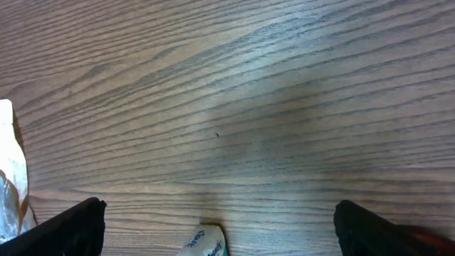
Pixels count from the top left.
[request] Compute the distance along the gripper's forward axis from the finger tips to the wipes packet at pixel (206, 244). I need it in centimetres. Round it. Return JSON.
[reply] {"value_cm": 6}
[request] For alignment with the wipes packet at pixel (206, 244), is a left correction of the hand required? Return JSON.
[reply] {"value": true}
